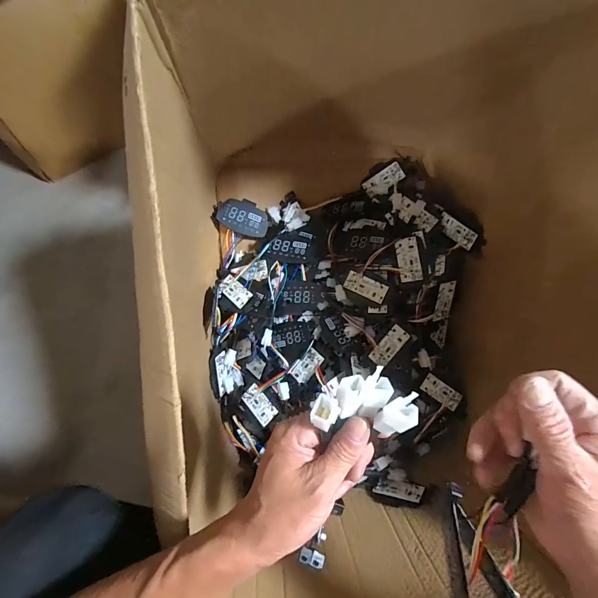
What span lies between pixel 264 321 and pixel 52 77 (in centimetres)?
101.3

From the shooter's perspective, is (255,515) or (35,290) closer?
(255,515)

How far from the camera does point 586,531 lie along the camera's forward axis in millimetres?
208

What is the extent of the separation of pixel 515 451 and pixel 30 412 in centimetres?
122.1

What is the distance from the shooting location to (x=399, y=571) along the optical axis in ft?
1.519

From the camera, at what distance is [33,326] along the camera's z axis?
3.342ft

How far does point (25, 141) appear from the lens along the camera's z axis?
1.022m

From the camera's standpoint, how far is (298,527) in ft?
0.781

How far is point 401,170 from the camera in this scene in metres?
0.711

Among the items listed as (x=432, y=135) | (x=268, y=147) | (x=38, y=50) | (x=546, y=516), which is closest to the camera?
(x=546, y=516)

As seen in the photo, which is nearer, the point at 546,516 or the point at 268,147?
the point at 546,516

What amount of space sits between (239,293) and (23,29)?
939 mm

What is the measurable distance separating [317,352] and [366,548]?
0.321m

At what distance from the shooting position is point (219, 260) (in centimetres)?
73.7

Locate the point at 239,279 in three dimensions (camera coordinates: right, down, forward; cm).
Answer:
(-11.9, -3.9, 68.9)

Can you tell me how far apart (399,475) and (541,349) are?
340 mm

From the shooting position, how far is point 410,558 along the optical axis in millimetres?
478

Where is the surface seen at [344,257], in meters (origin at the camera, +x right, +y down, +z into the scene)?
(0.092, -0.084, 0.696)

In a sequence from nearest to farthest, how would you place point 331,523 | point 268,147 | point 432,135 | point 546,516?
point 546,516, point 331,523, point 432,135, point 268,147

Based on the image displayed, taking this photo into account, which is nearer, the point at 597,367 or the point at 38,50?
the point at 597,367

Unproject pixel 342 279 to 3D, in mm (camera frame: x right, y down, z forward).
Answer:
(86, -39, 678)

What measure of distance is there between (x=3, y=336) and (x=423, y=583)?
112.7 centimetres

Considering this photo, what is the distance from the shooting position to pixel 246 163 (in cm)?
73.0
